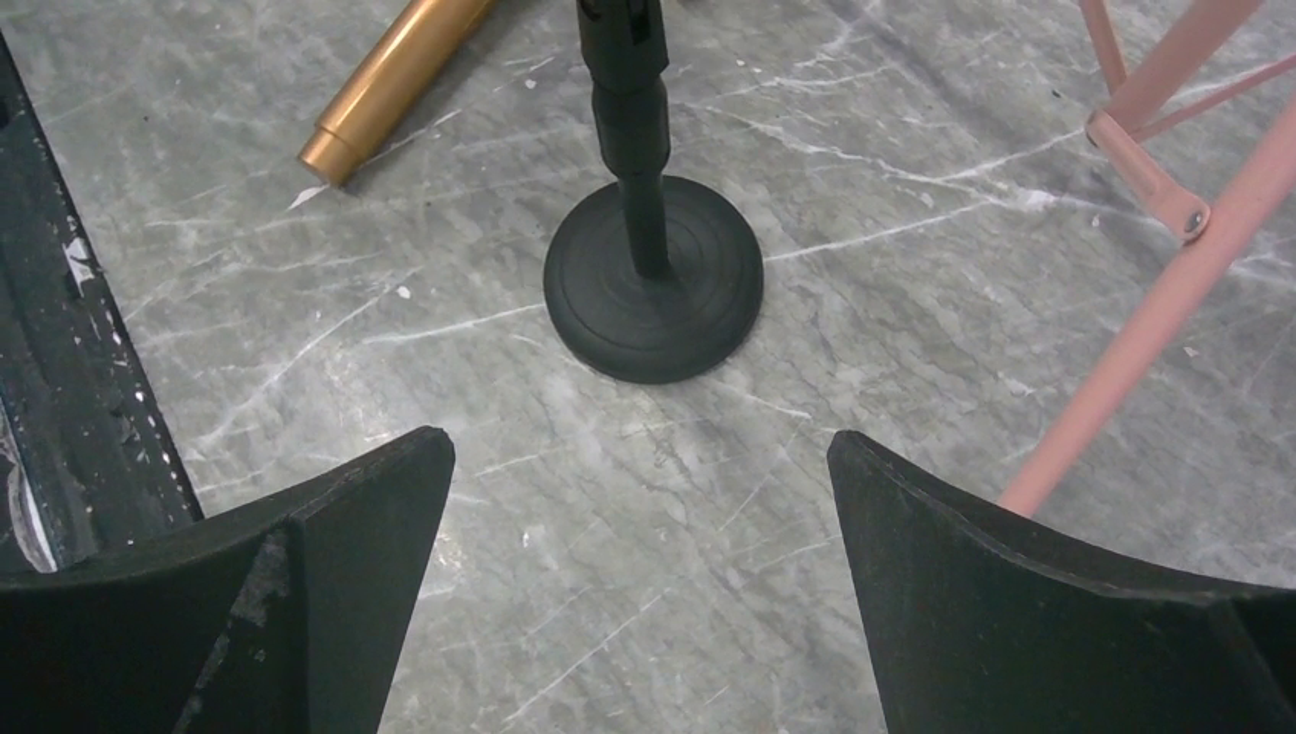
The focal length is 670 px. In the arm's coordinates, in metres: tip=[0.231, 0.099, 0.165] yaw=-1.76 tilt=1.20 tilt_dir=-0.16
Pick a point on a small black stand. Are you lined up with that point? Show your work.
Small black stand: pixel (654, 266)
Going straight down, the gripper lands at: (669, 521)
Error right in the image ≈ -0.005 m
Error up in the image ≈ 0.113 m
Image right, in the arm's axes = (cos(yaw), sin(yaw)) = (cos(-1.76), sin(-1.76)) = (-0.188, -0.982)
Image up, in the arm's axes = (-sin(yaw), cos(yaw)) = (0.982, -0.188)
Move = error right * image right + error up * image up = -0.005 * (-0.188, -0.982) + 0.113 * (0.982, -0.188) = (0.112, -0.016) m
New position = tip + move = (0.231, 0.099) + (0.112, -0.016) = (0.343, 0.083) m
Length of the move = sqrt(0.112^2 + (-0.016)^2) = 0.113 m
Lined up (within 0.02 m)? 0.113 >= 0.02, so no
